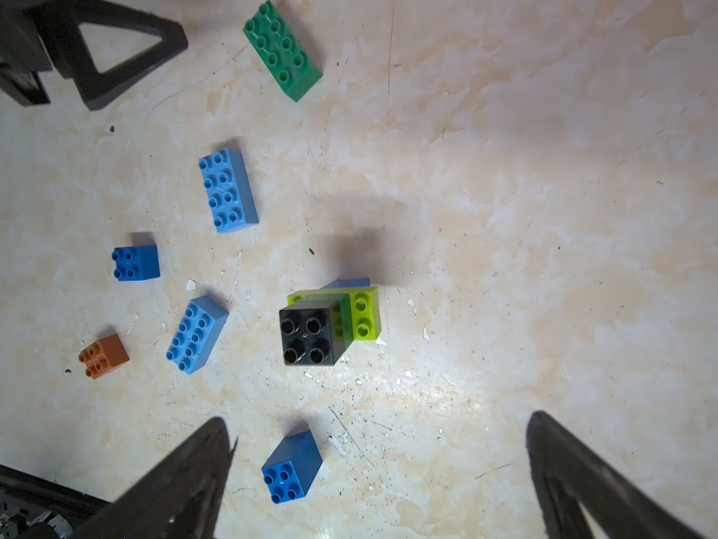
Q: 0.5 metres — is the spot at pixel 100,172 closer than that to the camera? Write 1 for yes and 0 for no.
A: 1
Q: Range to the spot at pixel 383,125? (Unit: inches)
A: 9.6 inches, roughly.
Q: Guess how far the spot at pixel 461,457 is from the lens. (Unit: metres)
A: Depth: 0.259 metres.
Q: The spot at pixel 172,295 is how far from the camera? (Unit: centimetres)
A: Somewhere near 32.5 centimetres.
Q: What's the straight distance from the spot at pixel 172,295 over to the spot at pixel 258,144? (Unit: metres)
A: About 0.171 metres apart.
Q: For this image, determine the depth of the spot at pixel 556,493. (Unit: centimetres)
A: 8.1 centimetres.
